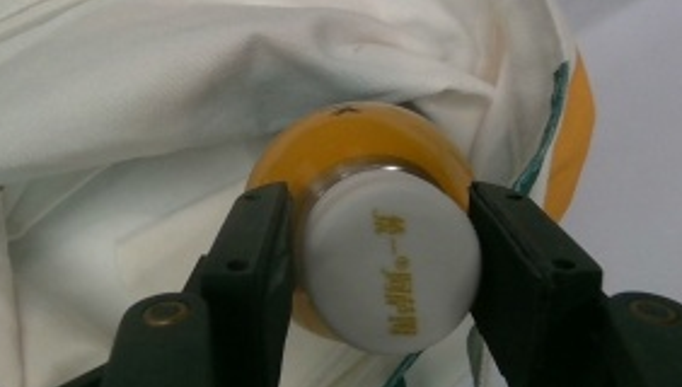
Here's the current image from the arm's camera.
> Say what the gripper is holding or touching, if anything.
an orange bottle with a white cap
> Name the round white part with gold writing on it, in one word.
cap
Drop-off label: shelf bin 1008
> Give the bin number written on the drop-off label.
1008
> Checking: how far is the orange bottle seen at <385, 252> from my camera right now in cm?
Roughly 8.9 cm.
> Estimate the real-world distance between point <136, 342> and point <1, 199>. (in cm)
Roughly 18.5 cm in a straight line.
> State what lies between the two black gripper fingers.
a bottle with a white cap
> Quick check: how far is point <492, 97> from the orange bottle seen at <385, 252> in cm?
10.8 cm or so.
